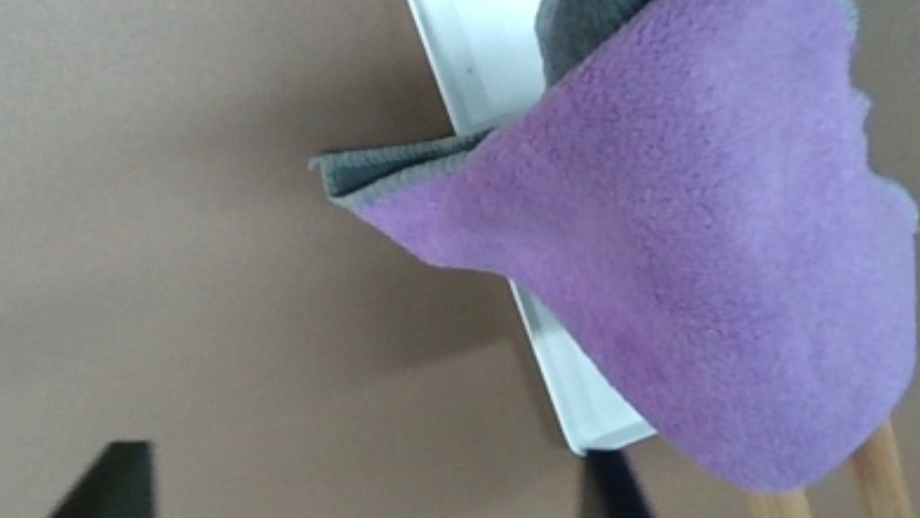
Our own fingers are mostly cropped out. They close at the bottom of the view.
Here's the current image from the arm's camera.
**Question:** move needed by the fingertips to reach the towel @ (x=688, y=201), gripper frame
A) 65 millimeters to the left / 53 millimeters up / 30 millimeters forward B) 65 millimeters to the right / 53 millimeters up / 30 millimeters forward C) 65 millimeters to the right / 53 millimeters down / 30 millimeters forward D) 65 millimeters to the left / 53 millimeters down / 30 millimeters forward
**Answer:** B

